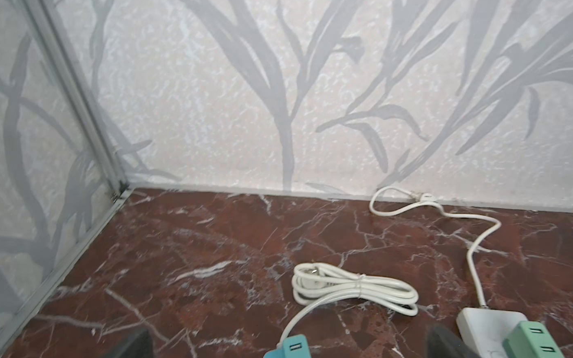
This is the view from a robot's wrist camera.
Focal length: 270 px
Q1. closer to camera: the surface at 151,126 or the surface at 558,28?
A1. surface at 558,28

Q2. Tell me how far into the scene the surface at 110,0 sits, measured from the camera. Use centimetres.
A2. 45.1

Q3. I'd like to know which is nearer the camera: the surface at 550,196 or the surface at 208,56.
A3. surface at 208,56

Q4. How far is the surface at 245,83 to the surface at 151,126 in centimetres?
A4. 22.2

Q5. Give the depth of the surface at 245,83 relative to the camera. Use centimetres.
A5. 50.7

